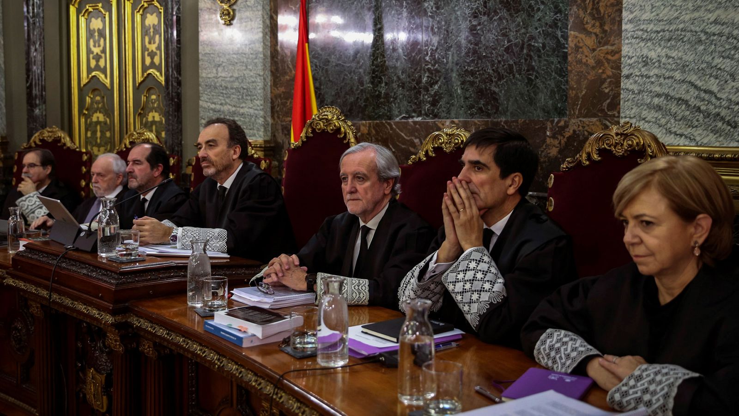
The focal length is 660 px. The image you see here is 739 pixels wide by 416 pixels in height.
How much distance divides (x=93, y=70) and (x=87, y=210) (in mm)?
2326

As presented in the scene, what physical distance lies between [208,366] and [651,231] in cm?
126

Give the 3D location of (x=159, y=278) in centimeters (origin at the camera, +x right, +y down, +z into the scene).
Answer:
(-78, 26, 247)

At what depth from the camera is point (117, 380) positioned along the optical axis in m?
2.47

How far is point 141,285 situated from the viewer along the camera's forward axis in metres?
2.41

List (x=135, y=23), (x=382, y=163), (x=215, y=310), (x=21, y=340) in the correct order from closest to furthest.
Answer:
(x=215, y=310), (x=382, y=163), (x=21, y=340), (x=135, y=23)

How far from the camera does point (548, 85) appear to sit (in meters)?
3.69

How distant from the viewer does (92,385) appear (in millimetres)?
2656

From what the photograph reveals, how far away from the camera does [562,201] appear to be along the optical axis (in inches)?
96.5

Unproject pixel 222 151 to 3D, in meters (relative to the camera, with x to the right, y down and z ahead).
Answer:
(-0.81, -0.31, 3.66)

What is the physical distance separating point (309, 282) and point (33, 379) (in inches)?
64.0

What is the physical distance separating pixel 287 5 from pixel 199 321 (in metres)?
3.27

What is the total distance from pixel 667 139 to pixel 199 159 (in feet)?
9.13

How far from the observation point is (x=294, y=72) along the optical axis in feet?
15.6

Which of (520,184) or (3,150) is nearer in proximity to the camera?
(520,184)

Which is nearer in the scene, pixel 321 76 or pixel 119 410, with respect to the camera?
pixel 119 410

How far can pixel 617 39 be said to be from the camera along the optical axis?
299 centimetres

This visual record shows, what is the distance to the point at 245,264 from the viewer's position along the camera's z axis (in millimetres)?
2713

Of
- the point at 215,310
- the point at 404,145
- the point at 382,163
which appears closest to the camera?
the point at 215,310

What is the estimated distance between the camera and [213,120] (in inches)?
148

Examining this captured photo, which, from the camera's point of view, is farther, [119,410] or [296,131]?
[296,131]

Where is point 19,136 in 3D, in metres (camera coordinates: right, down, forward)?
(-3.32, -0.68, 6.30)

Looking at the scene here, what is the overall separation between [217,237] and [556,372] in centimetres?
214
